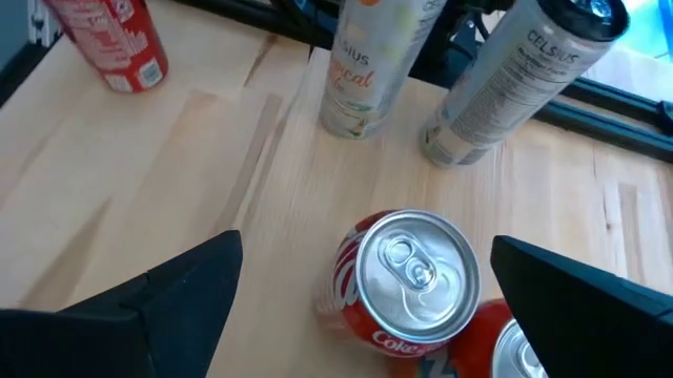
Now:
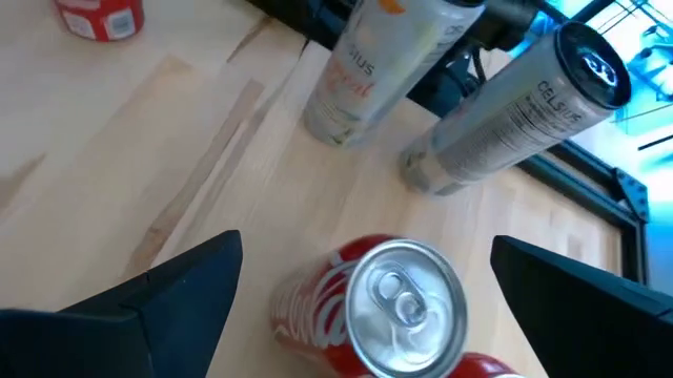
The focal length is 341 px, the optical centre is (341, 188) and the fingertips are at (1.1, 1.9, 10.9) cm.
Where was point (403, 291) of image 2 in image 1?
[412, 256]
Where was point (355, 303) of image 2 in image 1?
[366, 268]
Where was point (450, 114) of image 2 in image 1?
[456, 84]
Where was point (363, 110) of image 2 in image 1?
[370, 99]
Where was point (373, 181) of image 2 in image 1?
[397, 163]
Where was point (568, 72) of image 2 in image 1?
[553, 16]
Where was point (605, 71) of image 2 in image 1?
[595, 5]
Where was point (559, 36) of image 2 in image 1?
out of view
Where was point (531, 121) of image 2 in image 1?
[530, 72]
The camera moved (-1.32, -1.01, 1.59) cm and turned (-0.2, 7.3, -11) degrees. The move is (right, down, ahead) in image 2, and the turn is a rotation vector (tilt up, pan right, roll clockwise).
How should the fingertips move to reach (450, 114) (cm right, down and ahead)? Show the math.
Same point in image 1: (456, 84)
Lens distortion: small
Corrected for the turn = (456, 84) rotated by (0.2, -7.3, 11) degrees = (427, 106)
Disparity in x = 427 - 450 = -23 px
Pixels from centre = 427 - 341 = 86 px
Depth = (focal length × move right - pixels from centre × move ahead) / disparity = (341 × (-1.32) - 86 × 1.59) / (-23) = (-450.12 - 136.74) / (-23) = -586.86 / (-23) = 25.5 cm
Right of the camera = (x - centre x) × depth / focal length = (450 - 341) × 25.5 / 341 = 8.2 cm
Down from the camera = (y - centre y) × depth / focal length = (114 - 188) × 25.5 / 341 = -5.5 cm
Offset = (right, down, depth) - fingertips = (8.2, -5.5, 25.5) - (1.1, 1.9, 10.9) = (7.1, -7.4, 14.6) cm
Between the fingers? no
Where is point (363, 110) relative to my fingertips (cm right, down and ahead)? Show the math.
Same point in image 1: (370, 99)
Lens distortion: small
Corrected for the turn = (370, 99) rotated by (0.2, -7.3, 11) degrees = (343, 101)
Disparity in x = 343 - 363 = -20 px
Pixels from centre = 343 - 341 = 2 px
Depth = (focal length × move right - pixels from centre × move ahead) / disparity = (341 × (-1.32) - 2 × 1.59) / (-20) = (-450.12 - 3.18) / (-20) = -453.3 / (-20) = 22.7 cm
Right of the camera = (x - centre x) × depth / focal length = (363 - 341) × 22.7 / 341 = 1.5 cm
Down from the camera = (y - centre y) × depth / focal length = (110 - 188) × 22.7 / 341 = -5.2 cm
Offset = (right, down, depth) - fingertips = (1.5, -5.2, 22.7) - (1.1, 1.9, 10.9) = (0.4, -7.1, 11.8) cm
Between the fingers? no
